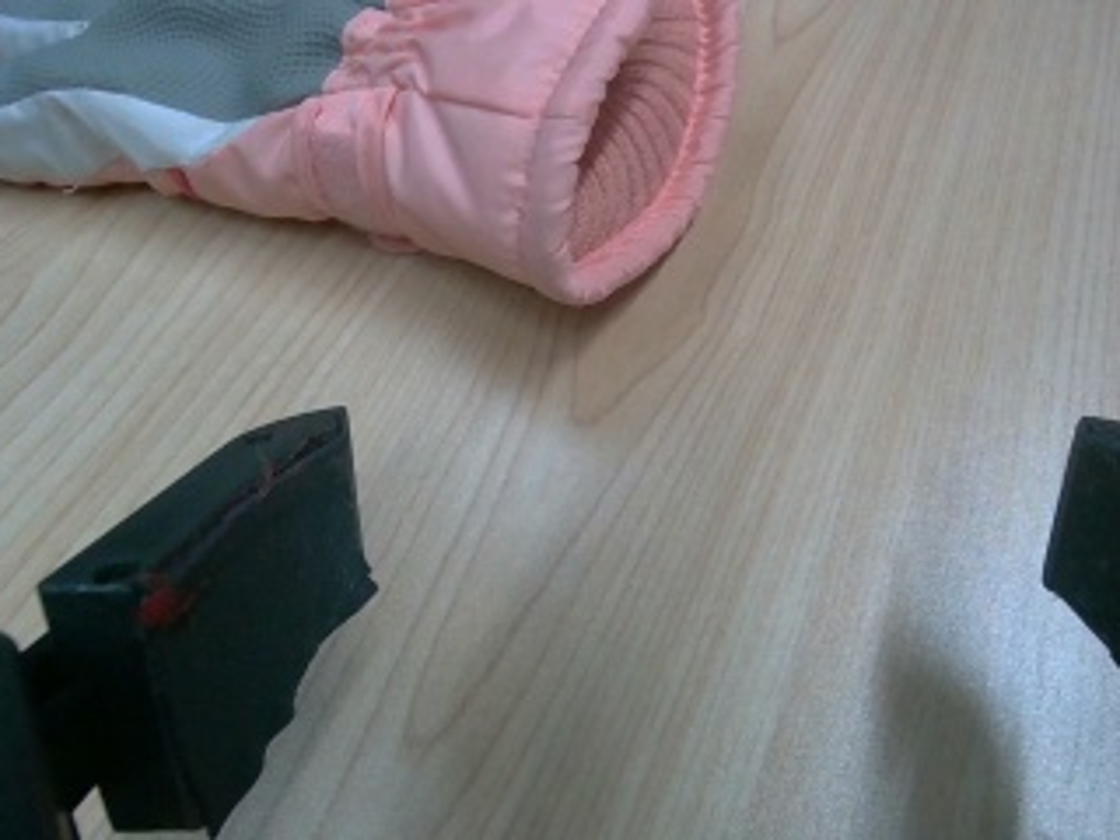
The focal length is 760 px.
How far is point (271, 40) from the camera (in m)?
0.153
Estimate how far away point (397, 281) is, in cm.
16.1
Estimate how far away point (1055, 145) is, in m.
0.174
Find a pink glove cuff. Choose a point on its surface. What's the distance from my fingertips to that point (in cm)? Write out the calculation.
Where the fingertips would meet: pixel (698, 471), depth ≈ 11.4 cm
Pink glove cuff: pixel (505, 134), depth ≈ 12.2 cm
Forward = object depth - fingertip depth = 12.2 - 11.4 = 0.8 cm
Right of the fingertips ≈ -3.0 cm
Down from the fingertips ≈ -5.4 cm
Total distance = √(forward² + right² + down²) = √(0.8² + (-3.0)² + (-5.4)²) = 6.2 cm
